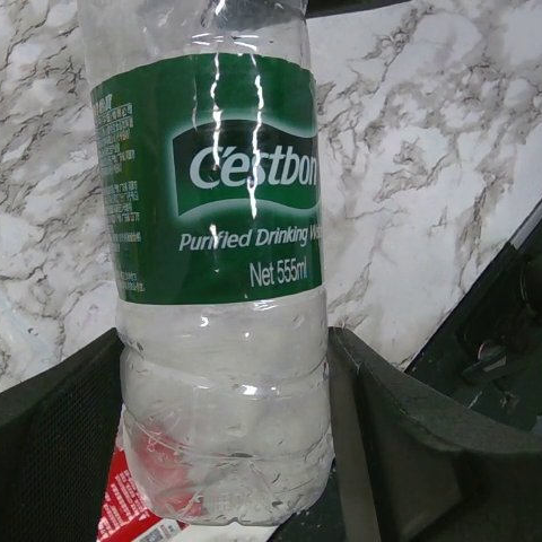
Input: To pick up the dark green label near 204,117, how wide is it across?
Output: 5.3 cm
